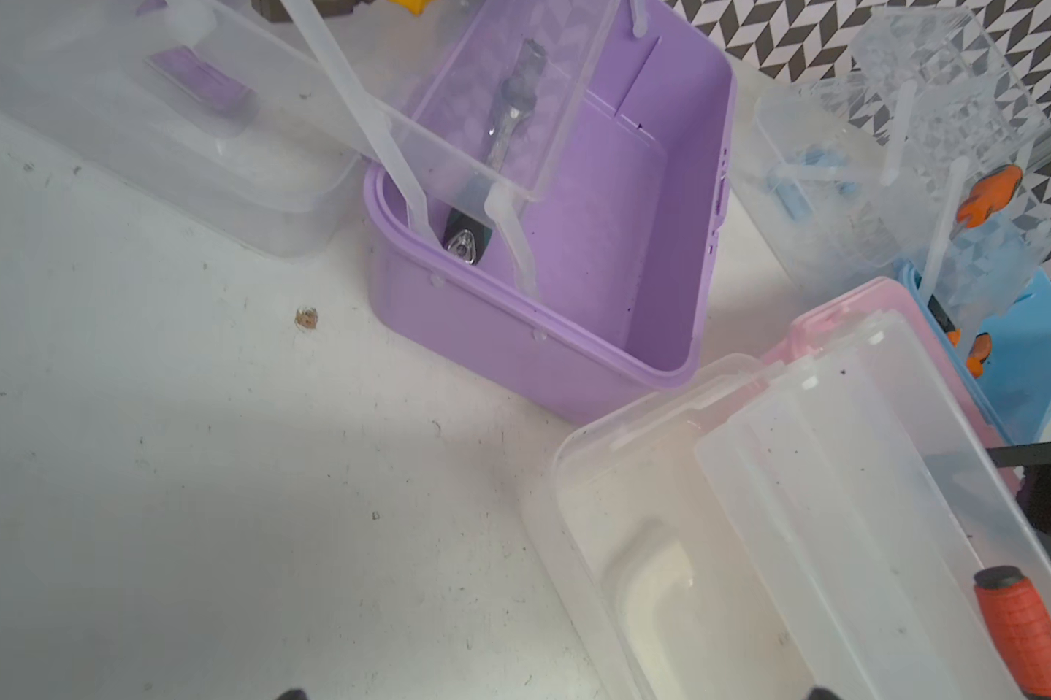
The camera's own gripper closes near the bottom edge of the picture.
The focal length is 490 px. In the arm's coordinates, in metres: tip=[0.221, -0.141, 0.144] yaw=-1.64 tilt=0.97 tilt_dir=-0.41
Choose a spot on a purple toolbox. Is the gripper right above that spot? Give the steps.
Purple toolbox: at (626, 220)
Going straight down, the gripper lands at: (383, 669)
Gap right in the picture ~ 0.144 m
Gap up in the picture ~ 0.276 m
Picture right, in the arm's axes = (cos(yaw), sin(yaw)) = (cos(-1.64), sin(-1.64)) = (-0.069, -0.998)
Picture up, in the arm's axes = (-sin(yaw), cos(yaw)) = (0.998, -0.069)
Move = gap right * picture right + gap up * picture up = 0.144 * (-0.069, -0.998) + 0.276 * (0.998, -0.069) = (0.266, -0.163) m
Target = tip + move = (0.221, -0.141) + (0.266, -0.163) = (0.487, -0.304) m
Distance to move = sqrt(0.266**2 + (-0.163)**2) = 0.312 m
Lined up (within 0.02 m)? 0.312 >= 0.02, so no
